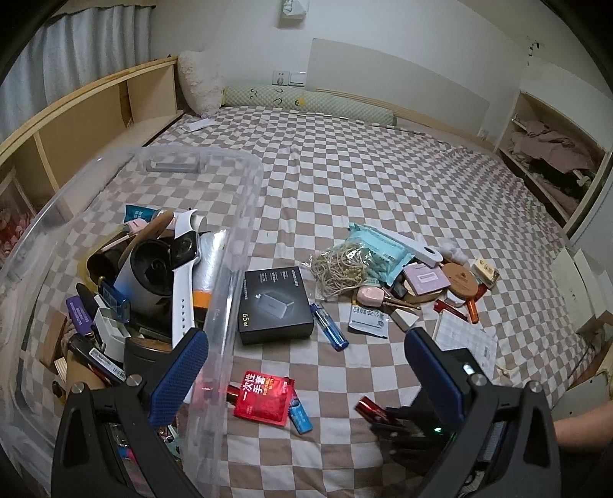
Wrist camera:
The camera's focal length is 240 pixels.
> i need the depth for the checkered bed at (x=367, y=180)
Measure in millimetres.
It's roughly 636 millimetres from the lens.
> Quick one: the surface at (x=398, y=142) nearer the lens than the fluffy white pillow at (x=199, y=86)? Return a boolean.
false
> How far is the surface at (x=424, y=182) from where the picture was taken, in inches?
Maybe 27.1 inches.
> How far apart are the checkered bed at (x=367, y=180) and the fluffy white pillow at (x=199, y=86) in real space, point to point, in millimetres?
I'd say 794 millimetres.
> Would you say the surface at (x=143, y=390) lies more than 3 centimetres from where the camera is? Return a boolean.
true
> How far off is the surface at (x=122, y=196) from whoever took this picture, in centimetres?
About 44.5 centimetres.
